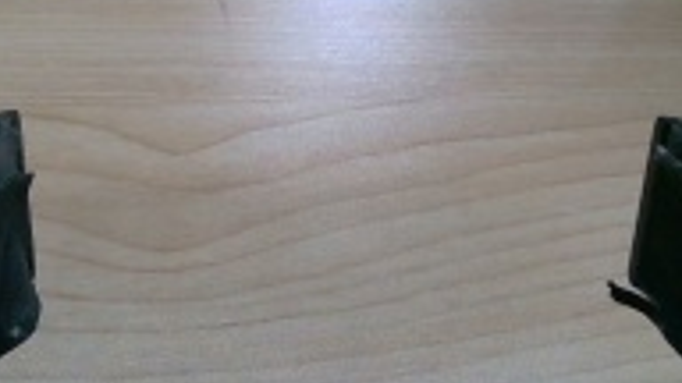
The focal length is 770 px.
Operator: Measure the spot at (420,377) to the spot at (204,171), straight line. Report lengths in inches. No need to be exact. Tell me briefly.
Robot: Around 2 inches.
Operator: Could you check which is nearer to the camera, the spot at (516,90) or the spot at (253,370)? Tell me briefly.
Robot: The spot at (253,370), I think.
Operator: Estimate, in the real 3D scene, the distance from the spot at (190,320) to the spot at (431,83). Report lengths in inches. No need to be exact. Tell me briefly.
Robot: About 3 inches.
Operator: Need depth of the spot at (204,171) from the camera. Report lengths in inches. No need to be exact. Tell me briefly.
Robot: 6 inches or so.
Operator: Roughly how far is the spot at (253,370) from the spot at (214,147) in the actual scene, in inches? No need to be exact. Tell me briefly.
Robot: That's roughly 2 inches.
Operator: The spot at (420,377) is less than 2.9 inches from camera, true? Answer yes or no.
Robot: no
